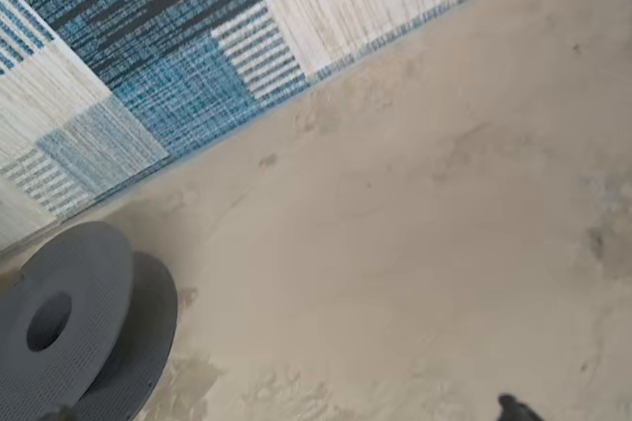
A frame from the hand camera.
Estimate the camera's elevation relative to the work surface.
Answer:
It's 35.0cm up.
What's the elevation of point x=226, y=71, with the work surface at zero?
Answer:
Its height is 5.1cm.
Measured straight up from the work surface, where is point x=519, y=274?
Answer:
Its height is 0.0cm.
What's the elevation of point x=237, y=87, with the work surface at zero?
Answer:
Its height is 2.6cm.
